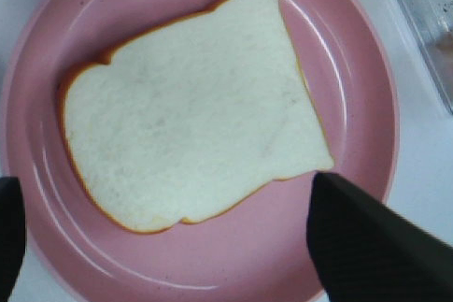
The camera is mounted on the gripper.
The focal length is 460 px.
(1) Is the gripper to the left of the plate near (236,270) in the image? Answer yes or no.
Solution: yes
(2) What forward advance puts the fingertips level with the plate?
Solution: 10.4 cm
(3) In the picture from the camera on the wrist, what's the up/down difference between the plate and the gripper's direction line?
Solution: 11.6 cm down
